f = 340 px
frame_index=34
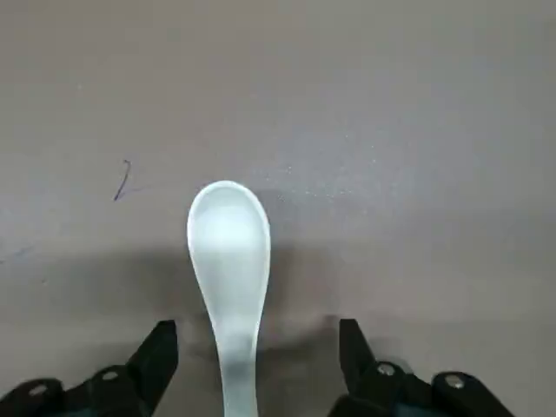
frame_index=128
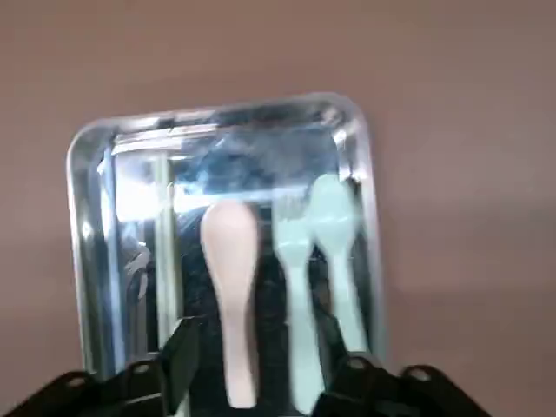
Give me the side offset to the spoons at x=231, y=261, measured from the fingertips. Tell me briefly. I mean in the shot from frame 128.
Around 0.025 meters to the left.
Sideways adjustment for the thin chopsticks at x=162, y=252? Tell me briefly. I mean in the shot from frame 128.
Should be 0.077 meters to the left.
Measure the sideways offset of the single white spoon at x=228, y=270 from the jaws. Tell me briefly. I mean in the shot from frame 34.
That's 0.014 meters to the left.
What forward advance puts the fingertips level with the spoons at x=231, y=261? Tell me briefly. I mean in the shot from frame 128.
0.079 meters along the approach axis.
